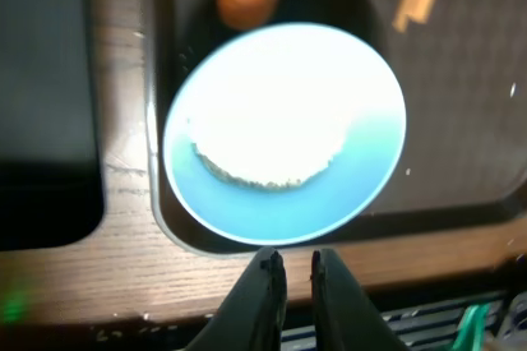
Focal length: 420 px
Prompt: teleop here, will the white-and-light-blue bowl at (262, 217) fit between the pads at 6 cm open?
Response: No

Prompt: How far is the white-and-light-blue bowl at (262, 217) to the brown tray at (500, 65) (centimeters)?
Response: Straight line: 18.3 cm.

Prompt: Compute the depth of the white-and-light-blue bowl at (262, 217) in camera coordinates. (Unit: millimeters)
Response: 234 mm or so.

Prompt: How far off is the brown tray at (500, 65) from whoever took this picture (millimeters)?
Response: 272 mm, roughly.

